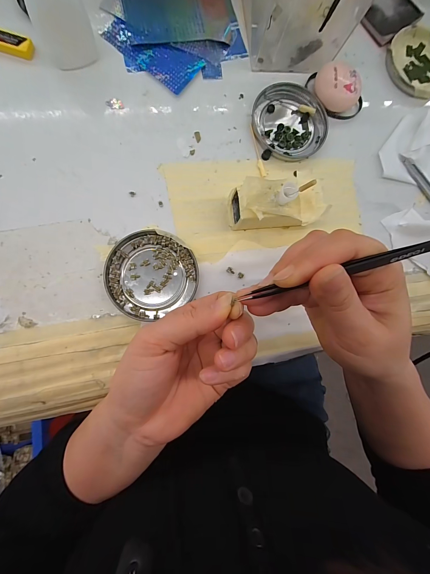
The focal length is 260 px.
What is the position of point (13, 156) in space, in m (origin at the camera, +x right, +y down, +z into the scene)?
(-0.178, -0.115, 0.228)

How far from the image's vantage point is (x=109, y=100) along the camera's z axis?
24.4 centimetres

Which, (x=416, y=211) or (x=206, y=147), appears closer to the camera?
(x=206, y=147)

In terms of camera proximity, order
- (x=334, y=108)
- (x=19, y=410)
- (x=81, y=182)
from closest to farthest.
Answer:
(x=19, y=410)
(x=81, y=182)
(x=334, y=108)

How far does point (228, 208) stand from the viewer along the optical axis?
0.251 meters

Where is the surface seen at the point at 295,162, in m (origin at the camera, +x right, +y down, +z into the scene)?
(0.083, -0.130, 0.267)

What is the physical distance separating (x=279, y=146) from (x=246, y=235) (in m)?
0.101

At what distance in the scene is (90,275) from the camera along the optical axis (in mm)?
229

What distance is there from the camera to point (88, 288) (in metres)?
0.227

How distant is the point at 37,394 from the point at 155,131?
0.837 feet

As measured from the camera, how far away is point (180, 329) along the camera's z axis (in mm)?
156

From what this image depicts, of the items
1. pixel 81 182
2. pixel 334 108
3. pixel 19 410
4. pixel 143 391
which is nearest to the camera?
pixel 143 391

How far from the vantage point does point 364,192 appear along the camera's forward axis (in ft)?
0.909

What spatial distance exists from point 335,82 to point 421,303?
24.1 cm

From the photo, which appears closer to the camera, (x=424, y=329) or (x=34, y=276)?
(x=34, y=276)

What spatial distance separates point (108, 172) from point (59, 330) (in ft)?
0.486

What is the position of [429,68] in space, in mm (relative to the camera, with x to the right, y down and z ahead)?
(251, -256, 302)

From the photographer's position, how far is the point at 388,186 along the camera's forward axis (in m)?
0.281

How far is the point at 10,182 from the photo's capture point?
0.743ft

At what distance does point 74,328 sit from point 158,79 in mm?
249

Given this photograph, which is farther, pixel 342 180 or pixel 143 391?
pixel 342 180

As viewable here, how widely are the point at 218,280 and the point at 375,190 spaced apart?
201 millimetres

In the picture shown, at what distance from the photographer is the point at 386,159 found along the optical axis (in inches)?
11.02
